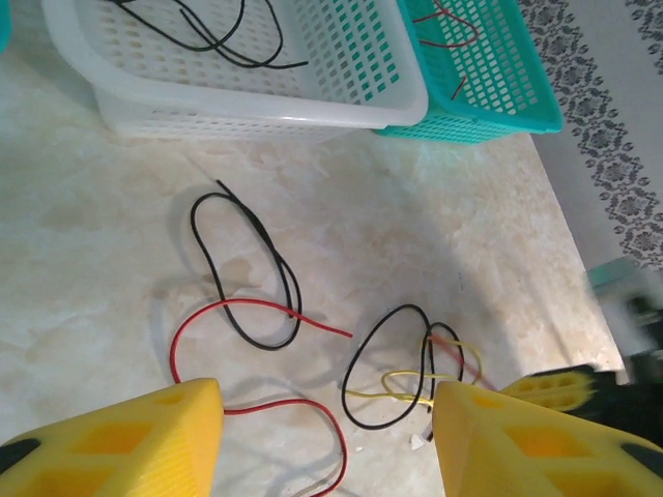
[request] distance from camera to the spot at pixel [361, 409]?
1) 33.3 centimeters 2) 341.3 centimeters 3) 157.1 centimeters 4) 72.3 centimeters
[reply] 1
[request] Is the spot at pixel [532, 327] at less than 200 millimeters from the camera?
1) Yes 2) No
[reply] 2
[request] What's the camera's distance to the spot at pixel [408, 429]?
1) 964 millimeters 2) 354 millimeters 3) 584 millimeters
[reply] 2
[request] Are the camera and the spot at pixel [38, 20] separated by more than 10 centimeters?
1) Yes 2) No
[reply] 1
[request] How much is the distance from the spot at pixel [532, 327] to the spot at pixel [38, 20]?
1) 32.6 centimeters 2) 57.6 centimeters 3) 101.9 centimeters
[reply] 2
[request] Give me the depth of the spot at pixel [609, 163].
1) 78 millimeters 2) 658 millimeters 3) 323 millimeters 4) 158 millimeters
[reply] 2
